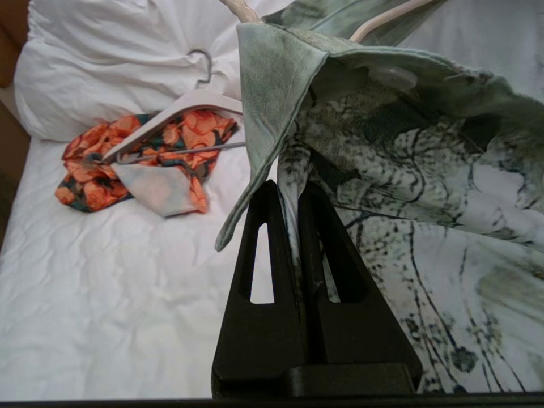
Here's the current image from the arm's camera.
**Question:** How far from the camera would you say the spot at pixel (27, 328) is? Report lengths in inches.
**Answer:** 21.3 in or so.

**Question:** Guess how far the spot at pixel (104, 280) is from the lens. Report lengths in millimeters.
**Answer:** Its depth is about 565 mm.

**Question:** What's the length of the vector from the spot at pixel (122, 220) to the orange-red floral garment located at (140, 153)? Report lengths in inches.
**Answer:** Straight line: 7.1 in.

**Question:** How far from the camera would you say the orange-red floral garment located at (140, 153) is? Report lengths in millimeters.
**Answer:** Its depth is about 780 mm.

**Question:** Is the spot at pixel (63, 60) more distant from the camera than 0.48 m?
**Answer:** yes

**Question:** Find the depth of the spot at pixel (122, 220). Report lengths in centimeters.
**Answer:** It's about 66.8 cm away.

